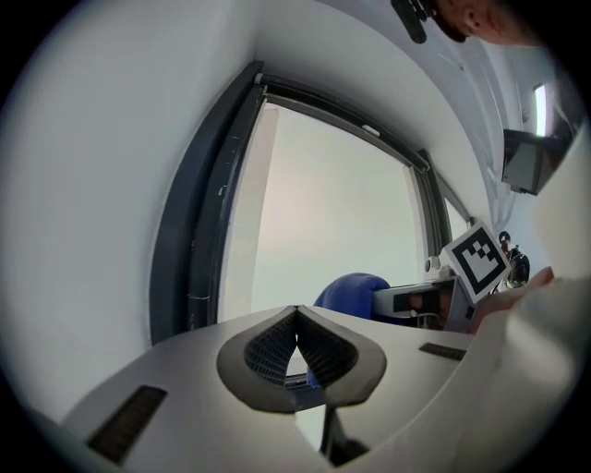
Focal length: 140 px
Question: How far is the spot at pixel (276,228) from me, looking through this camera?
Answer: roughly 314 millimeters

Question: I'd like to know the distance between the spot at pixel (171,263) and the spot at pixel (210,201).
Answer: roughly 107 millimeters

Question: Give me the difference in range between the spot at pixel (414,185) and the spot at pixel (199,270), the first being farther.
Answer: roughly 395 millimeters

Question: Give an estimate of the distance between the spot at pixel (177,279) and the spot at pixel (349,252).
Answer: roughly 374 millimeters

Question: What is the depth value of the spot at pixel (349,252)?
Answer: roughly 367 millimeters

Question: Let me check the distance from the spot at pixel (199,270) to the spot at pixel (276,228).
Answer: roughly 181 millimeters

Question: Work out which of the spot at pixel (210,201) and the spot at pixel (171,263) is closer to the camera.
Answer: the spot at pixel (171,263)

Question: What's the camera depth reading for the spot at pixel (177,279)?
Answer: roughly 144 millimeters

